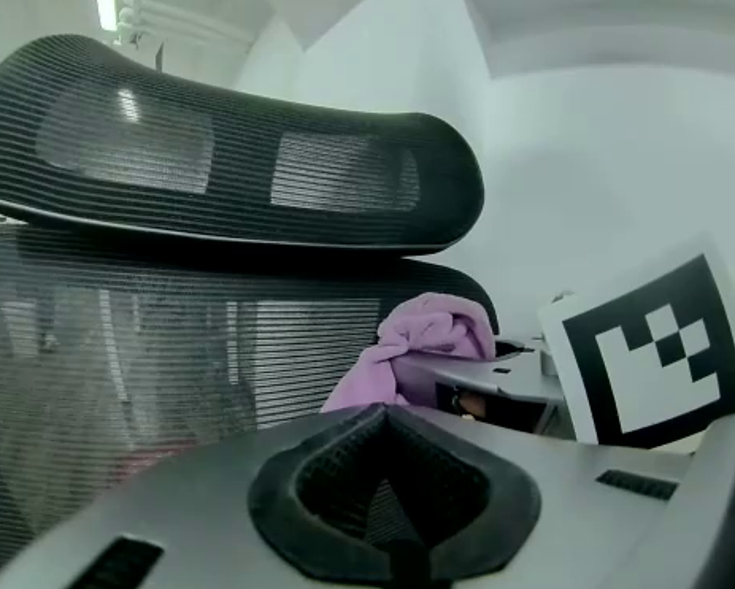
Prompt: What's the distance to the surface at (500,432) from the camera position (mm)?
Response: 73 millimetres

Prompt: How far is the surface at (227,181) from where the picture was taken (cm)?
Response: 13.4 centimetres

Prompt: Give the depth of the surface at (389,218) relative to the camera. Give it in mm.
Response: 174 millimetres

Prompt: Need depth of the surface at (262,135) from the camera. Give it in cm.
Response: 14.2 centimetres

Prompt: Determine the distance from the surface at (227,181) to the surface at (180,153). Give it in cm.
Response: 3.8 centimetres

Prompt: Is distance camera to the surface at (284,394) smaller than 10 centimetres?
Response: No

